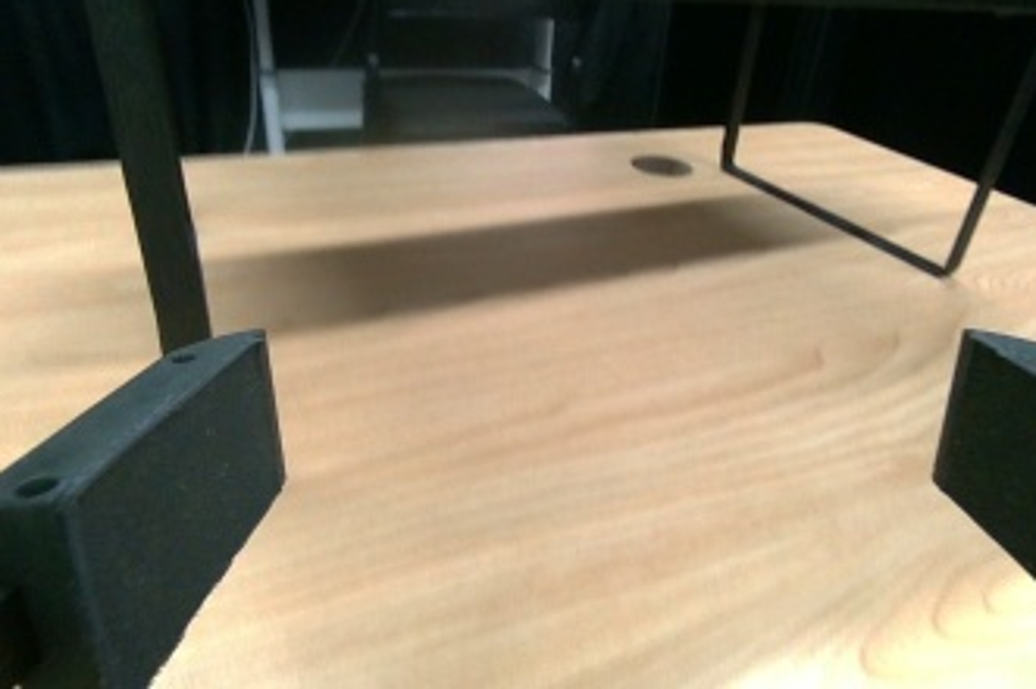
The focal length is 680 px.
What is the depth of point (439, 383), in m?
0.299
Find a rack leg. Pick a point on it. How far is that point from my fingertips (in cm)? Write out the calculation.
Where the fingertips would meet: pixel (599, 353), depth: about 11.2 cm
Rack leg: pixel (154, 158), depth: about 19.1 cm
Forward = object depth - fingertip depth = 19.1 - 11.2 = 7.9 cm
Right of the fingertips: about -11.8 cm
Down from the fingertips: about -5.0 cm
Total distance = sqrt(forward^2 + right^2 + down^2) = sqrt(7.9^2 + (-11.8)^2 + (-5.0)^2) = 15.1 cm
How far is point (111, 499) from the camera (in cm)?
6.0
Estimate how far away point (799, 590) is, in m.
0.222
